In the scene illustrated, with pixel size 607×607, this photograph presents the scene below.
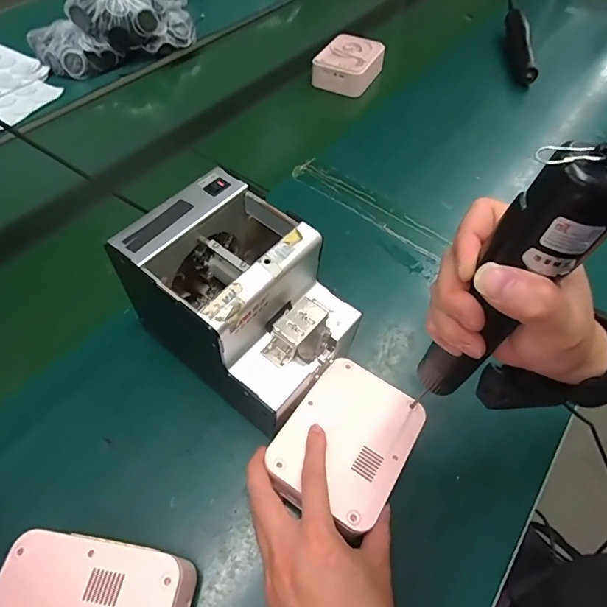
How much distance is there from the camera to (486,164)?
2.173 feet

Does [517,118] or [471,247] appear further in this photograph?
[517,118]

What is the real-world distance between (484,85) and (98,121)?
0.72 metres

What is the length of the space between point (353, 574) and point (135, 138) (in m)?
0.88

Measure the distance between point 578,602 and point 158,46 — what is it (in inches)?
37.74

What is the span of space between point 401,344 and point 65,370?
35.3cm

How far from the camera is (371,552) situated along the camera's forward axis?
298mm

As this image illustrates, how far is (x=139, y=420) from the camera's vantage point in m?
0.41

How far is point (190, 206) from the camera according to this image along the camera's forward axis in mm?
354

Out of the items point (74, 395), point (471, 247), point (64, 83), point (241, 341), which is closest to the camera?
point (471, 247)

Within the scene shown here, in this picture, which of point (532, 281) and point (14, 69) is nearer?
point (532, 281)

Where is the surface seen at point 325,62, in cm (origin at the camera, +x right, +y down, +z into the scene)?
(3.8, -41.7, 73.0)

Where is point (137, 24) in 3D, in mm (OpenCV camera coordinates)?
(-290, -486, 736)

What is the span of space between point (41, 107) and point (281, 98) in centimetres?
56.7

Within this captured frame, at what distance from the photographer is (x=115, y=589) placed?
283 millimetres

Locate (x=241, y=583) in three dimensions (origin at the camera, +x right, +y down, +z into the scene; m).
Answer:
(-0.049, 0.224, 0.337)

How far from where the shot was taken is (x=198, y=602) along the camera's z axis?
0.33 meters

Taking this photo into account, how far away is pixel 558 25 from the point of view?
95.6 cm

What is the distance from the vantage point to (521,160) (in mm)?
661

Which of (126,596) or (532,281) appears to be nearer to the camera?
(532,281)

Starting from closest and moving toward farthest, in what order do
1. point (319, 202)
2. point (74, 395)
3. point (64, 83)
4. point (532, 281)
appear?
point (532, 281), point (74, 395), point (319, 202), point (64, 83)

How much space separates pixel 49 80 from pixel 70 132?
0.09m

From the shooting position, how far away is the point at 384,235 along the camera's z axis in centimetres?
54.8
